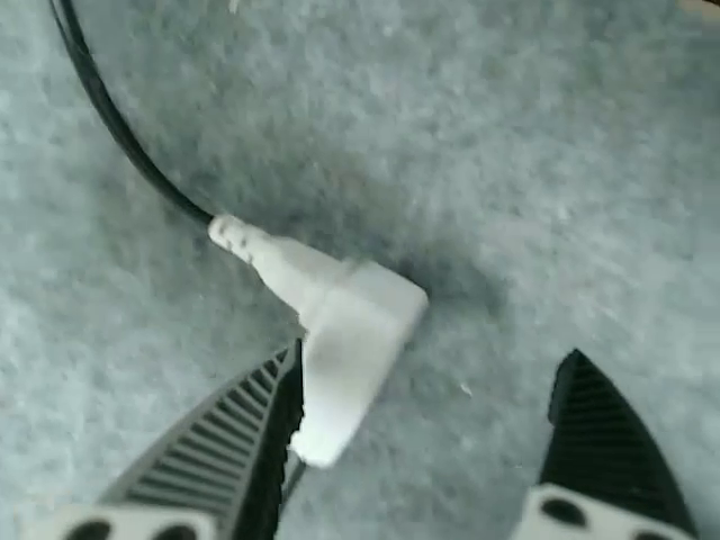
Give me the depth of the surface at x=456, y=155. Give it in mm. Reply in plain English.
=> The surface at x=456, y=155 sits 140 millimetres from the camera.
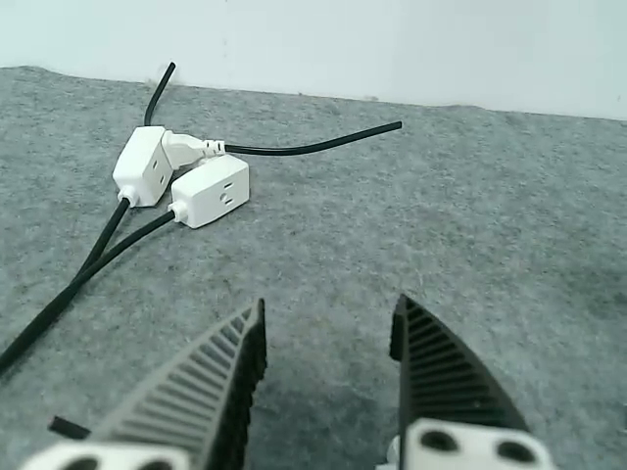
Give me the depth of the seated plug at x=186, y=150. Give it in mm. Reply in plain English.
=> The seated plug at x=186, y=150 sits 289 millimetres from the camera.
